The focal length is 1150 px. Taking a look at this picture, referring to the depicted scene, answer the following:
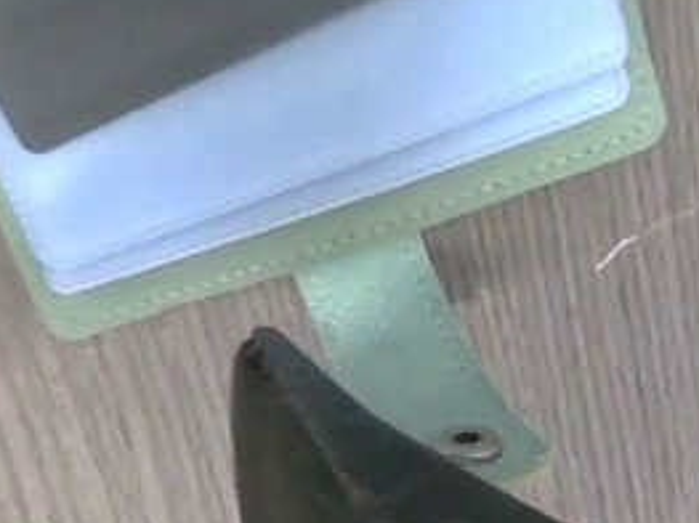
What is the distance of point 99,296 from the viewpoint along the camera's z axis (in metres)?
0.191

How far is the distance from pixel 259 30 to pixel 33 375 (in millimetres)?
74

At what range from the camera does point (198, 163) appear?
178mm

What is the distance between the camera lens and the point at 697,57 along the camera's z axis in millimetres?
190

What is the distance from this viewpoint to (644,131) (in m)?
0.194

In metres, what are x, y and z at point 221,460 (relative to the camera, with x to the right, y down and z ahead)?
(-0.023, 0.036, 0.208)

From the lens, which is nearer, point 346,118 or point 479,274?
point 346,118

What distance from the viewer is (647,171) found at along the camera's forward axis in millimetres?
197

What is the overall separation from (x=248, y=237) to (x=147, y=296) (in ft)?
0.066

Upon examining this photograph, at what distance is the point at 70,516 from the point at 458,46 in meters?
0.109

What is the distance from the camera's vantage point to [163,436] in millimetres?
204

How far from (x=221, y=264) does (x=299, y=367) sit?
69mm

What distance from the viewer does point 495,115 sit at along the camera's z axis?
0.183 metres

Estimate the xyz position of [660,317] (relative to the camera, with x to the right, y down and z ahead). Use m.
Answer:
(0.051, 0.009, 0.209)

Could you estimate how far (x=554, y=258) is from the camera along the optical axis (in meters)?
0.201

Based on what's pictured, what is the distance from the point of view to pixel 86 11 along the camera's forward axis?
0.160 m

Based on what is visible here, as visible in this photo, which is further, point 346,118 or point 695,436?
point 695,436

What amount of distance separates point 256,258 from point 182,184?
21mm

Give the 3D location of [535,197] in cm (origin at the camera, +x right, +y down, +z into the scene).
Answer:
(2.9, -1.1, 19.6)

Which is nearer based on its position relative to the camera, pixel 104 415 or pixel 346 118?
pixel 346 118
